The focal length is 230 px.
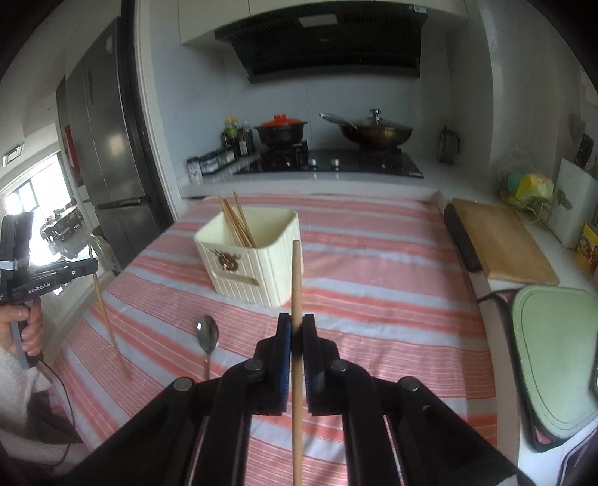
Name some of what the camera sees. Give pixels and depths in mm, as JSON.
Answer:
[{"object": "spoon", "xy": [206, 338], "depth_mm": 336}]

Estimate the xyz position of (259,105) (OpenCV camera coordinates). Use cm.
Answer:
(-20.6, -87.9, 109.9)

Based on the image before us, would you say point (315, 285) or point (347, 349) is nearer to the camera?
point (347, 349)

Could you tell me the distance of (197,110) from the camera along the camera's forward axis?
35.16 inches

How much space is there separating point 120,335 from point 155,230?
0.83 meters

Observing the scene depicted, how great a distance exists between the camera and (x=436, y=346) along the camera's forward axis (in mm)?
279

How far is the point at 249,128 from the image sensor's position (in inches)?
46.20

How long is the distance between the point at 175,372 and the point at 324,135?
1.23 metres

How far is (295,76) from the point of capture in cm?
94.8

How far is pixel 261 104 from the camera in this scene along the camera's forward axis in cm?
109.0

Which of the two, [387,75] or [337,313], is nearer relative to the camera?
[337,313]

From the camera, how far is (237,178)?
0.84 m

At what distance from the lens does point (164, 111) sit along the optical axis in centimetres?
70.5

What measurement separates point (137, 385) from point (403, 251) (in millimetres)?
576

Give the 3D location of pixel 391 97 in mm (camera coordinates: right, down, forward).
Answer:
(492, -817, 880)

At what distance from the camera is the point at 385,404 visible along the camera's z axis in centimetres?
6.0

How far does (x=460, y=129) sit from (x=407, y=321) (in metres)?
1.00

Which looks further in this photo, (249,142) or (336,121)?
(249,142)
